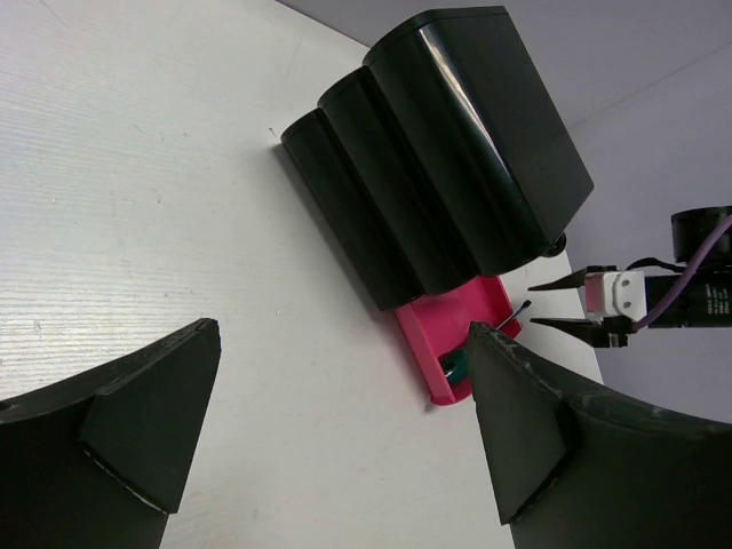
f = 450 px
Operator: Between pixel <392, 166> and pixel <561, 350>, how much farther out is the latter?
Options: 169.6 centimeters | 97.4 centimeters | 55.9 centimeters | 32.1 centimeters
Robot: 32.1 centimeters
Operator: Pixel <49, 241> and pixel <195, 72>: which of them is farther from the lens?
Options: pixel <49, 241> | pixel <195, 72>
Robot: pixel <195, 72>
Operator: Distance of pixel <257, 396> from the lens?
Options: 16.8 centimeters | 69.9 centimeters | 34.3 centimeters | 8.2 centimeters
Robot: 34.3 centimeters
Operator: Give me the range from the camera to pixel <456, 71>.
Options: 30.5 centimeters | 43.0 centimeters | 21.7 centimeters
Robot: 30.5 centimeters
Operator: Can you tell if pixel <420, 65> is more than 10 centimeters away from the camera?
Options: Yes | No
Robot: Yes
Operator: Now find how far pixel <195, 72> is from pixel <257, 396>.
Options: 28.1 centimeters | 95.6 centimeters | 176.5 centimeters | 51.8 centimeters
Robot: 28.1 centimeters
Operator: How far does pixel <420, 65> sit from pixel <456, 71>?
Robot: 2.6 centimeters
